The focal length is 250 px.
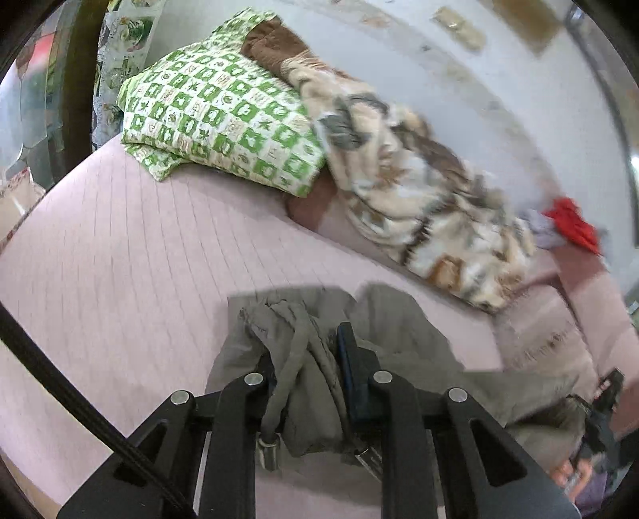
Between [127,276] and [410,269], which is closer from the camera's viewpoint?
[127,276]

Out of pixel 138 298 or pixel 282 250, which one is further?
pixel 282 250

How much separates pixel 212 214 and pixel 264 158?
15.5 centimetres

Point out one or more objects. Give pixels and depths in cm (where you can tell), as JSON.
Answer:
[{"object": "red cloth", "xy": [571, 224]}, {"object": "pink bed", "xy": [120, 248], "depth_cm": 32.2}, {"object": "crumpled floral blanket", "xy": [419, 188], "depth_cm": 57.1}, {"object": "grey-olive quilted jacket", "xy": [403, 335]}, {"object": "green checked pillow", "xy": [216, 116], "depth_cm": 37.4}]

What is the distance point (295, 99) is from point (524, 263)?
2.983 ft

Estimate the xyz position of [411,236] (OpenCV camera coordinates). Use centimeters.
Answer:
(23.5, -7.8, 58.8)

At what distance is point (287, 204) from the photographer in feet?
1.96

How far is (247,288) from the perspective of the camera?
41.3 cm

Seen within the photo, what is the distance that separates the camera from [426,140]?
1.862 feet

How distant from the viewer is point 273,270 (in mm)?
467

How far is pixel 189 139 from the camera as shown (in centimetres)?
39.4

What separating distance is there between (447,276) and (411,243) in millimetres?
156

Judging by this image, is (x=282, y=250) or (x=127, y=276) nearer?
(x=127, y=276)

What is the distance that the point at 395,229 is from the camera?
569mm

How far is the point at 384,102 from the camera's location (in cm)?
58.0

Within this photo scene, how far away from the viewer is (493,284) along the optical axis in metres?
0.68

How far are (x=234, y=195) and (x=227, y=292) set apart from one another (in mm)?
239

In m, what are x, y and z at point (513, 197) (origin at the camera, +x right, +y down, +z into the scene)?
(0.802, -0.289, 0.747)
